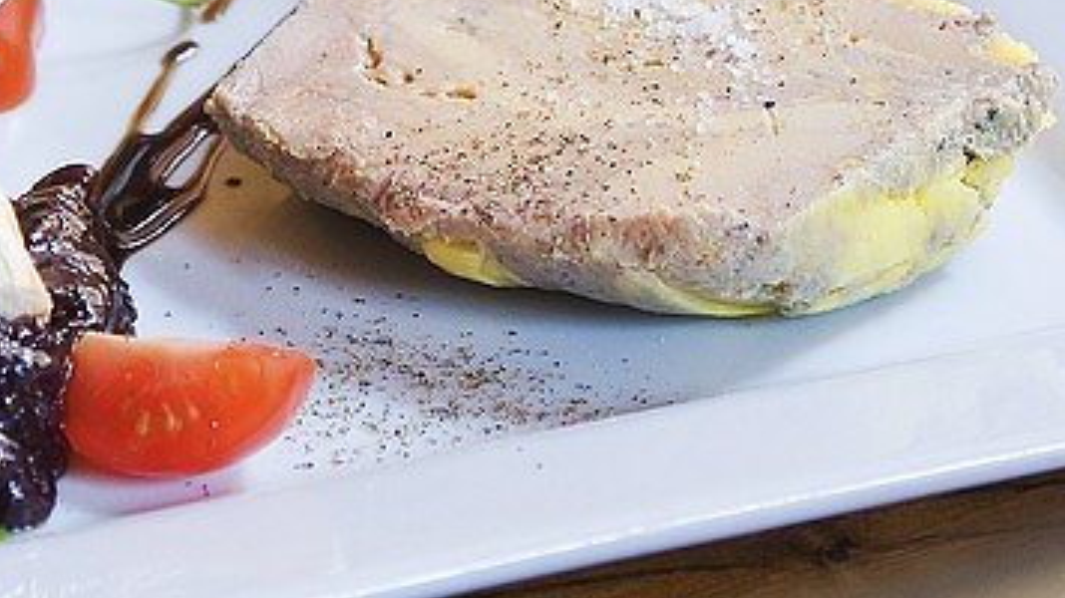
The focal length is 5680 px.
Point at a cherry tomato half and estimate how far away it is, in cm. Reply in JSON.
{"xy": [177, 402], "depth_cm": 63.9}
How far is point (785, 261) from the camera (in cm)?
65.8
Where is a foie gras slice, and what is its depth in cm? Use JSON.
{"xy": [632, 118], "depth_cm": 67.7}
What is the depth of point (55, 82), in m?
0.721
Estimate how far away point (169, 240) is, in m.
0.690
